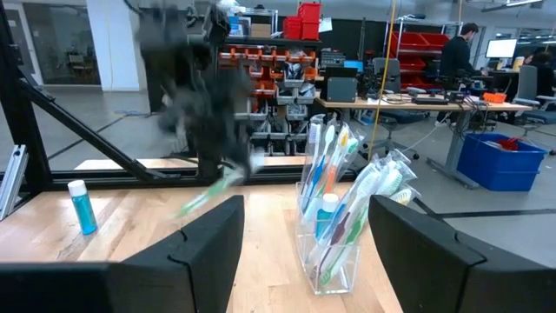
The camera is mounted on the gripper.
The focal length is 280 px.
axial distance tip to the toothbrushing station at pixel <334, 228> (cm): 20.1
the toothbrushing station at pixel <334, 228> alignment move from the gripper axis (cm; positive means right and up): [5.8, -14.9]
